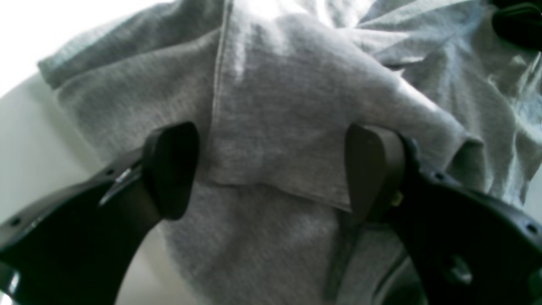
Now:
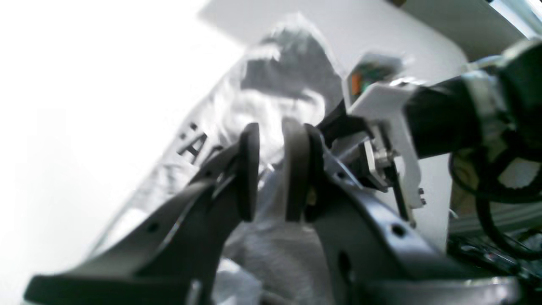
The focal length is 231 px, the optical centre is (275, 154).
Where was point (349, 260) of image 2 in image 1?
on the gripper
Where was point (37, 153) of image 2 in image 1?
out of view
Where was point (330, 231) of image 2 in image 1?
on the gripper
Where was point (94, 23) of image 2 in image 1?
out of view
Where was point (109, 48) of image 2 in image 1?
out of view
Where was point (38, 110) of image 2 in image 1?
out of view
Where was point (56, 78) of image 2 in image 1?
out of view
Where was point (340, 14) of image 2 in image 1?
out of view
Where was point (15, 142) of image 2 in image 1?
out of view
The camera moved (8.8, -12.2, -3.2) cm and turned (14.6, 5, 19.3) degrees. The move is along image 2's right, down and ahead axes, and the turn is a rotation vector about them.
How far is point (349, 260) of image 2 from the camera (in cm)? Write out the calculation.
Same point in image 1: it moves with the camera, so can't triangulate
Depth ≈ 7.3 cm
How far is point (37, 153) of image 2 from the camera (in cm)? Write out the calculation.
Same point in image 1: out of view, so can't triangulate
Depth ≈ 21.1 cm
